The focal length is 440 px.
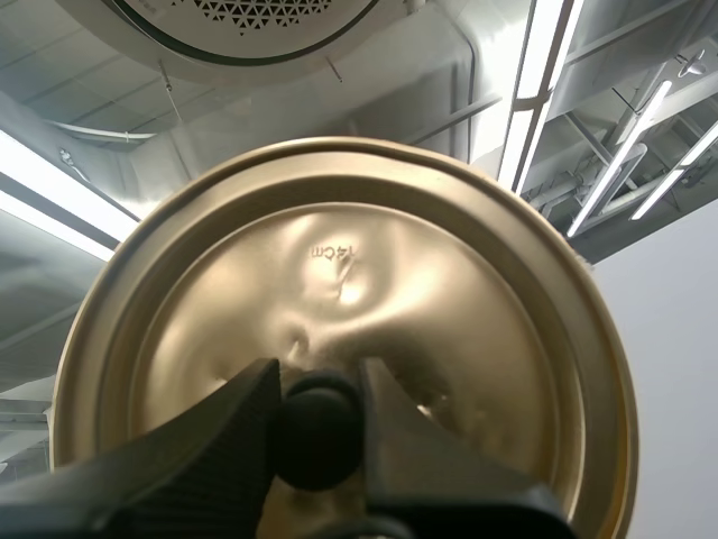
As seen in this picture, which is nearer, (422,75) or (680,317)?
(680,317)

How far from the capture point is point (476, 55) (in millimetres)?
1866

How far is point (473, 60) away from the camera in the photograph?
189.0 centimetres

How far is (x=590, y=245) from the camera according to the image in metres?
4.071

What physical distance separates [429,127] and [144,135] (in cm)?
128.1

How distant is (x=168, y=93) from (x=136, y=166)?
389 millimetres

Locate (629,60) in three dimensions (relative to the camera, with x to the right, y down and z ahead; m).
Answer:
(1.354, -1.073, 2.222)

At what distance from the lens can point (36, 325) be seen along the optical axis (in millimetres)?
2188

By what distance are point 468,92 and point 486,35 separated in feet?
0.934

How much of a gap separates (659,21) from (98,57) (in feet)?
7.899

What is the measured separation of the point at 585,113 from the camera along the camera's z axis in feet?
9.566

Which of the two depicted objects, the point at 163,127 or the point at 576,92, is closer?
the point at 163,127

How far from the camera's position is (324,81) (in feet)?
5.757

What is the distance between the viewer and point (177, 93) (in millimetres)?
1578

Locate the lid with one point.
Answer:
(449, 304)

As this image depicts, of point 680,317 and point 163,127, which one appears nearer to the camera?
point 680,317

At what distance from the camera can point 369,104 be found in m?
1.928

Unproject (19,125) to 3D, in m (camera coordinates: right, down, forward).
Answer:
(-1.090, -0.450, 1.356)
